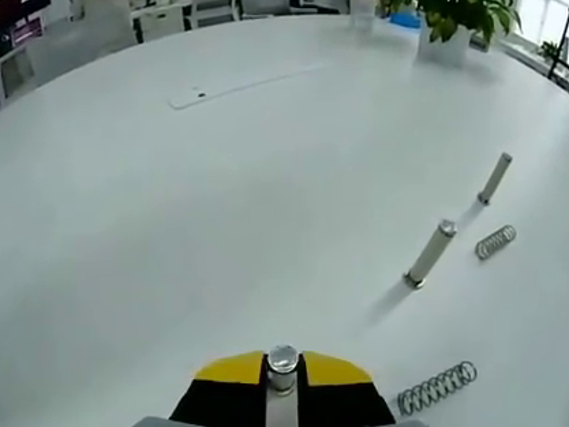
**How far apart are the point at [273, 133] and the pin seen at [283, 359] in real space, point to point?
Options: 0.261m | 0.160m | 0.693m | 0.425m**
0.261m

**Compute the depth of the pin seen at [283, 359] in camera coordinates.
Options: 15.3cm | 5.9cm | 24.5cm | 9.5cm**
9.5cm

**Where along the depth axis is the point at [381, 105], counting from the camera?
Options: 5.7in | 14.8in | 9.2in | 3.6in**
14.8in

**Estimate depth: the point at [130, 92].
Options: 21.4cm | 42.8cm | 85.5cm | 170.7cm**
42.8cm

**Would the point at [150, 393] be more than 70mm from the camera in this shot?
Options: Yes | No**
Yes

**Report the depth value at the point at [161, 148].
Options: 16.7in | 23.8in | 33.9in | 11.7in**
11.7in

